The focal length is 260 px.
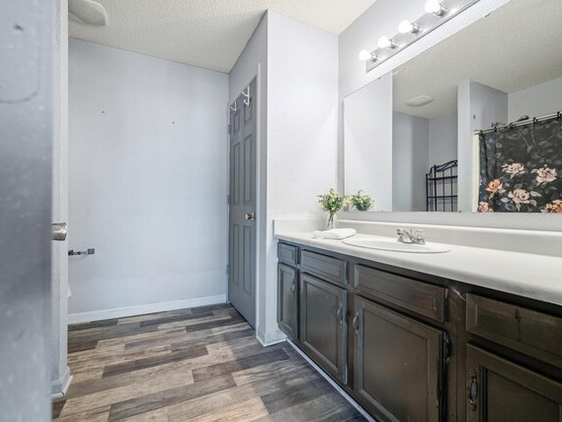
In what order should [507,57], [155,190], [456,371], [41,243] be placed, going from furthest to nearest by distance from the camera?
[155,190], [507,57], [456,371], [41,243]

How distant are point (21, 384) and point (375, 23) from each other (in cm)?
230

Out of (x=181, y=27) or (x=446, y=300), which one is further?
(x=181, y=27)

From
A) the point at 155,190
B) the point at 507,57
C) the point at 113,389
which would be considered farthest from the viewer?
the point at 155,190

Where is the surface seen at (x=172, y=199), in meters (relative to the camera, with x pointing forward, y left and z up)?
(2.48, 1.06, 0.11)

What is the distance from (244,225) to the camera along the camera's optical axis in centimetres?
224

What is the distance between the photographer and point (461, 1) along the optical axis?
1.33 m

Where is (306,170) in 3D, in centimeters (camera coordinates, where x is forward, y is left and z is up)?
(201, -20, 31)

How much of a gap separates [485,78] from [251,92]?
5.09 feet

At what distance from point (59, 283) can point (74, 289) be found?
3.34 ft

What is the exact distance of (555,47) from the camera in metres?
1.05

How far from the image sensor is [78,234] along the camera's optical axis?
7.06 ft

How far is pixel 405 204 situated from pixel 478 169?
1.43 feet

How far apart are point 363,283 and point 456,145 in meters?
0.86

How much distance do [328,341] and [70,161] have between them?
243 centimetres

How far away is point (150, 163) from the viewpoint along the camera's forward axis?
2.40m

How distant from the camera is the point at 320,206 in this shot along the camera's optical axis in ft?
6.77

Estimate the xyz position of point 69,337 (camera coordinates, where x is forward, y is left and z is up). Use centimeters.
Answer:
(192, 161, -96)

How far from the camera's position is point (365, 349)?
113cm

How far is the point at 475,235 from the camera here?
48.6 inches

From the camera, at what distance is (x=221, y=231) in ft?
8.88

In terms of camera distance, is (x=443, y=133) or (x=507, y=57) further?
(x=443, y=133)
